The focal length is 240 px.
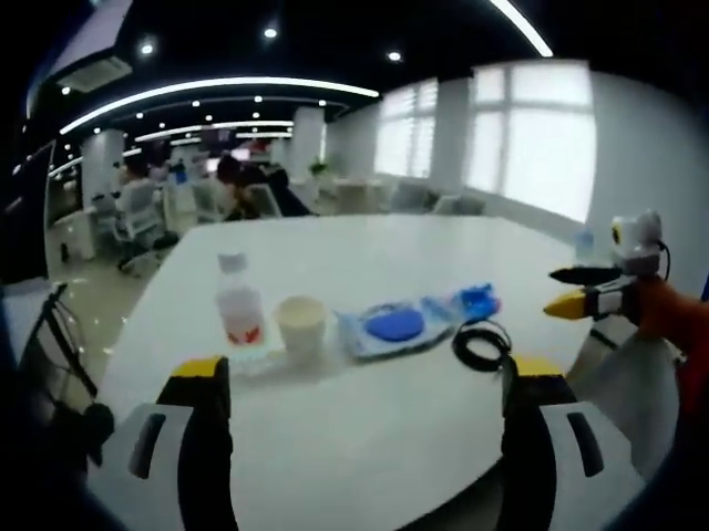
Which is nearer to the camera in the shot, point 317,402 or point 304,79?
point 317,402

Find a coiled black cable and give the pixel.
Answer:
[483,345]

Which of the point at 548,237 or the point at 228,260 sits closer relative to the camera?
the point at 228,260

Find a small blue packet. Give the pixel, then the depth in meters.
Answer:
(479, 301), 0.476 meters

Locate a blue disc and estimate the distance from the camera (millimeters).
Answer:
(397, 325), 398 millimeters

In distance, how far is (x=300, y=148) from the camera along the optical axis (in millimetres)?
5099

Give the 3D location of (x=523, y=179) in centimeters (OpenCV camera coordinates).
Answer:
(174.5, -88.0, 202.8)

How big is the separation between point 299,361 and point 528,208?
262.7 centimetres

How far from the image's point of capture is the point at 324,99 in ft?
14.794

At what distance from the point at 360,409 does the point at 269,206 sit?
179.9 centimetres

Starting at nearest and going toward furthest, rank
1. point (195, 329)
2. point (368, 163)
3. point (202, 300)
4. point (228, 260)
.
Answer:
point (228, 260), point (195, 329), point (202, 300), point (368, 163)

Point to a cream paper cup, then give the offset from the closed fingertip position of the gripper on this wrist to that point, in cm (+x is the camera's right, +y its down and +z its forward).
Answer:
(299, 328), offset (-7.5, 3.2, 14.5)

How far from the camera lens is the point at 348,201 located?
3.436m

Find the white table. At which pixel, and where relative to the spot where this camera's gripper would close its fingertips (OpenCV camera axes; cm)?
[366, 254], offset (1.0, -6.7, 60.8)

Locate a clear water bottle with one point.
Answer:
(237,313)

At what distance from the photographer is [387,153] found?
4.137 metres

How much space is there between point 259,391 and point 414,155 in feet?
12.819

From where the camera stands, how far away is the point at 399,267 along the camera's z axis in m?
0.665

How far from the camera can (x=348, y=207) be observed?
3.461 metres

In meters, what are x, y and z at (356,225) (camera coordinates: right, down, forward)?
(-0.035, -0.163, 1.081)

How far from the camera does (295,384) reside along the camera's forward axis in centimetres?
27.2

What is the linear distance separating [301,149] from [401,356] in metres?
5.767

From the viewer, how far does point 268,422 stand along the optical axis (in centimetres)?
21.0
